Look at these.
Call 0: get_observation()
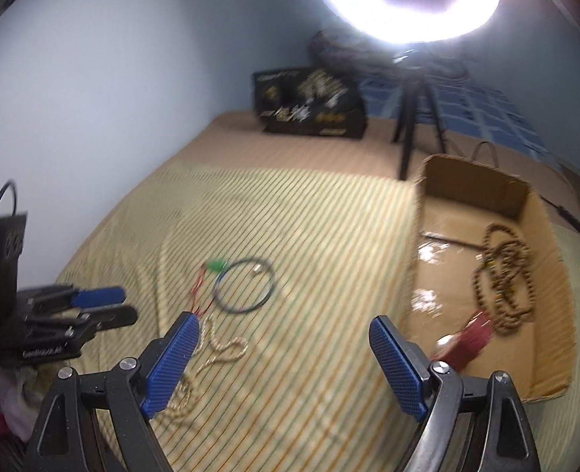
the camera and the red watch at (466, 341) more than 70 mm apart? Yes.
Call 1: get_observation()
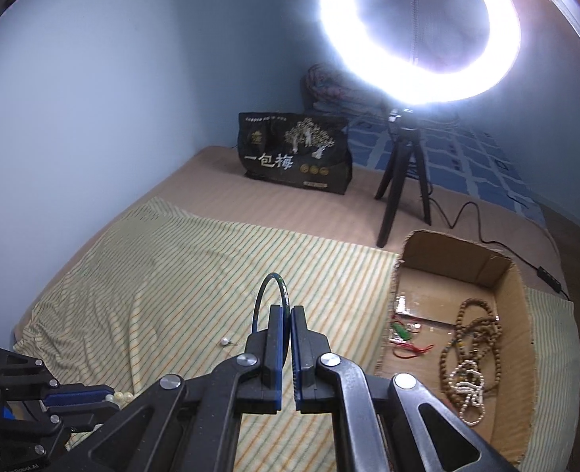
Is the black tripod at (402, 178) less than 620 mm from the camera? Yes.
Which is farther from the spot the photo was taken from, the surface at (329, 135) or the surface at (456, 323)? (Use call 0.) I'd go with the surface at (329, 135).
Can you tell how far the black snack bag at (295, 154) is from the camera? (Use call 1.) Looks like 458 mm.
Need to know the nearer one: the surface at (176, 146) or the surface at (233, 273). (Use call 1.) The surface at (233, 273) is in front.
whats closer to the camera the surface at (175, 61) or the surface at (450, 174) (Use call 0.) It's the surface at (450, 174).
